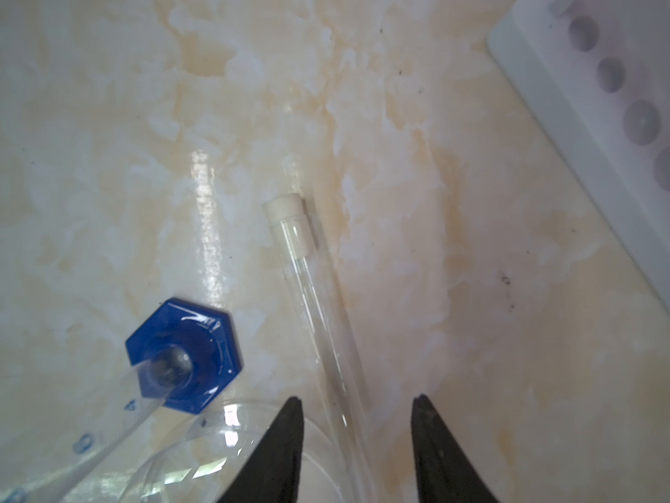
If a tool sweeps the white-capped test tube at (322, 296) leftward in the camera image, does the white-capped test tube at (322, 296) get closer to the blue-based cylinder at (189, 348)?
Yes
With x set to the white-capped test tube at (322, 296)'s center column, would img[:, :x] contain the blue-based cylinder at (189, 348)'s center?
Yes
